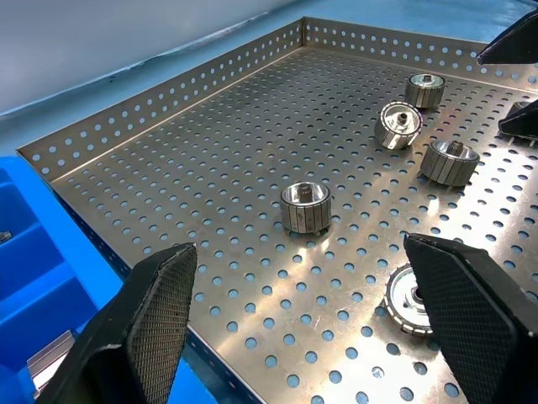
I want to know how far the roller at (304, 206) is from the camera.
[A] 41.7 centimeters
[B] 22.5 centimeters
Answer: B
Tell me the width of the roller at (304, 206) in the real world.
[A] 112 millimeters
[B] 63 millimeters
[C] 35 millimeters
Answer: C
